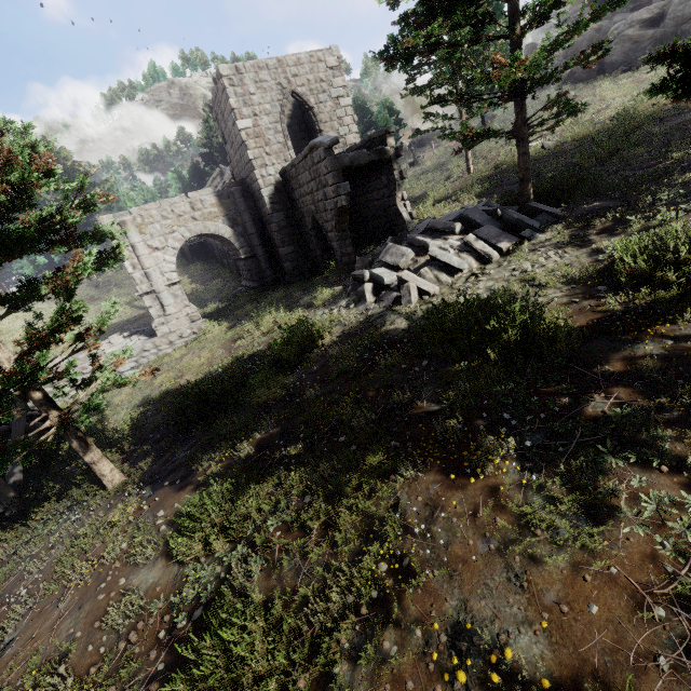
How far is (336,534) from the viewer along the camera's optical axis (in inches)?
150

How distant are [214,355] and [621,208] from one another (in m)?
13.7

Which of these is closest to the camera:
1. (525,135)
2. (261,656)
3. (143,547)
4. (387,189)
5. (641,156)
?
(261,656)

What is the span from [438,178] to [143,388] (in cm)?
2183

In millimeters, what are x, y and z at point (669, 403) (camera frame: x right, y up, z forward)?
(3518, -626, 3746)

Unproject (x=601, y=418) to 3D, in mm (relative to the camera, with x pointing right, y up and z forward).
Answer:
(2854, -811, 3846)

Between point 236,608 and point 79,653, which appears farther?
point 79,653

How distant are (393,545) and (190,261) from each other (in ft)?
120

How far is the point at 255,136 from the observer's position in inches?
635

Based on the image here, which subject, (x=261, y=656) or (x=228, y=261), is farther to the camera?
(x=228, y=261)

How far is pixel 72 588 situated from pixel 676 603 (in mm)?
7428

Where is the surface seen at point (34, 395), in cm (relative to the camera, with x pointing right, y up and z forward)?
(-609, -98, 676)

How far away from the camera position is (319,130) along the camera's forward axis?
56.7 ft

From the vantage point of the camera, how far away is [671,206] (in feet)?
23.6

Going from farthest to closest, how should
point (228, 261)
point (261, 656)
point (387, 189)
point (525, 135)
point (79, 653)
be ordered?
point (228, 261) → point (387, 189) → point (525, 135) → point (79, 653) → point (261, 656)

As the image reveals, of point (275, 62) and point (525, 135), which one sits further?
point (275, 62)

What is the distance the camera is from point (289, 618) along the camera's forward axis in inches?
131

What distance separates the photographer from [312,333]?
10453mm

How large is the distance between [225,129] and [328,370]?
16787 mm

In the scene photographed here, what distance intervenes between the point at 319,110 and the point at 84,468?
1771 cm

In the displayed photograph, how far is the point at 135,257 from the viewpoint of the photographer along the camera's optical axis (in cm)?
1709

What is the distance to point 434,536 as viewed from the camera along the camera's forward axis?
135 inches

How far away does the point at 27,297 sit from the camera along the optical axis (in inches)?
255
